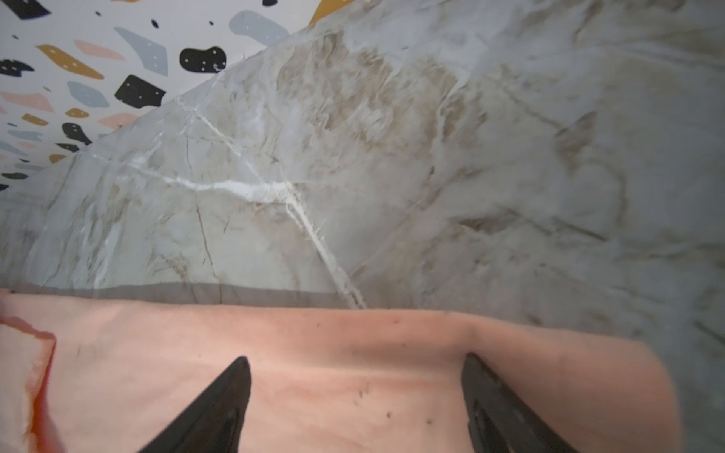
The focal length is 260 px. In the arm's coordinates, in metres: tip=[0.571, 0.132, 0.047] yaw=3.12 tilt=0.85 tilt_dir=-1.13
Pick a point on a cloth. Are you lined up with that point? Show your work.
Cloth: at (356, 376)
Going straight down, the gripper lands at: (372, 359)
Offset right in the picture ~ -0.010 m
Offset up in the picture ~ -0.008 m
Picture right, in the arm's axes = (cos(yaw), sin(yaw)) = (cos(3.12), sin(3.12)) = (-1.000, 0.022)
Picture up, in the arm's axes = (-sin(yaw), cos(yaw)) = (-0.022, -1.000)
Move = offset right * picture right + offset up * picture up = -0.010 * (-1.000, 0.022) + (-0.008) * (-0.022, -1.000) = (0.010, 0.008) m
Goal = tip + move = (0.571, 0.132) + (0.010, 0.008) = (0.581, 0.140) m
Distance to move = sqrt(0.010**2 + 0.008**2) = 0.013 m
Lined up (within 0.02 m)? 0.013 < 0.02, so yes
